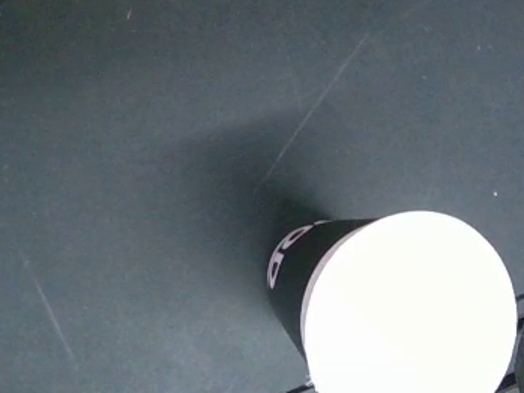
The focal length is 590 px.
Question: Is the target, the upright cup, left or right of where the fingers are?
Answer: right

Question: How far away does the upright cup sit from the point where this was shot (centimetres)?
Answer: 22.3

